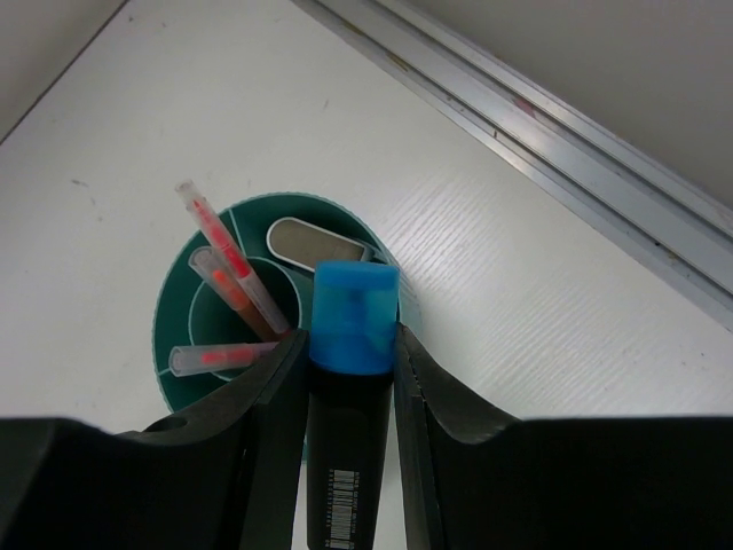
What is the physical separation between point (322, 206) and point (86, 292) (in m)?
0.272

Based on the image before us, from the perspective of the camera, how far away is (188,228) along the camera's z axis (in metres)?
0.383

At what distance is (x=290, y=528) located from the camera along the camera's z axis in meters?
0.096

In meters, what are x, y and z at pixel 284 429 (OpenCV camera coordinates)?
(-0.017, 0.030, 0.091)

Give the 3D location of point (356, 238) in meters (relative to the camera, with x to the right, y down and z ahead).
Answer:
(-0.007, -0.024, 0.279)

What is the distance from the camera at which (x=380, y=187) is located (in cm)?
34.2

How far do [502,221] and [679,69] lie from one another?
133mm

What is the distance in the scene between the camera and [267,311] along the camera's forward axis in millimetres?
240

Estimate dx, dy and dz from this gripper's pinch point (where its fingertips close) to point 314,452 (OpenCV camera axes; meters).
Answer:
(-0.011, 0.034, -0.011)

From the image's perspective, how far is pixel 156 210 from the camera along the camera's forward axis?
396 millimetres

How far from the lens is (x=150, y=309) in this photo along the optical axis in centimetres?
37.7

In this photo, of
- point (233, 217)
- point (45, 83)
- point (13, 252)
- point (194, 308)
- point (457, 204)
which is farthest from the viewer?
point (45, 83)

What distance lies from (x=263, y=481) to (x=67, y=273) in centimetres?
42.7

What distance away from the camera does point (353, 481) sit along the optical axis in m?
0.138

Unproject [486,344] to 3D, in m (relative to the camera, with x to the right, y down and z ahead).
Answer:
(0.078, 0.044, 0.299)

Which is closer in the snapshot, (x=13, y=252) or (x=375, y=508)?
(x=375, y=508)

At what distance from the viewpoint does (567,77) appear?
33.4 cm

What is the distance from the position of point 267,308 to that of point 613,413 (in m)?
0.214

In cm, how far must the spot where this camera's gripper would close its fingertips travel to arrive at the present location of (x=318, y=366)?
2.0

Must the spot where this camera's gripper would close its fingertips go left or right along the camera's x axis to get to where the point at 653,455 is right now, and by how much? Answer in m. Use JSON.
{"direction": "right", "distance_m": 0.025}

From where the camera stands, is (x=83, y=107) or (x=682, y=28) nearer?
(x=682, y=28)

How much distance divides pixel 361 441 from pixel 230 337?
0.442 ft

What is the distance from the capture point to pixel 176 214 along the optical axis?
0.389 m

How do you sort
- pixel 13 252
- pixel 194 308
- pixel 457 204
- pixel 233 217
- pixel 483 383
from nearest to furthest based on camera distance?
1. pixel 194 308
2. pixel 233 217
3. pixel 483 383
4. pixel 457 204
5. pixel 13 252

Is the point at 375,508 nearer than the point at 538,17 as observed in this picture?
Yes

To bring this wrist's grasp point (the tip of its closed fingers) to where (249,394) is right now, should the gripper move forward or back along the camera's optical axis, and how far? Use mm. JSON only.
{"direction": "back", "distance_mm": 60}

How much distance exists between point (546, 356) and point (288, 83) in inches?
11.80
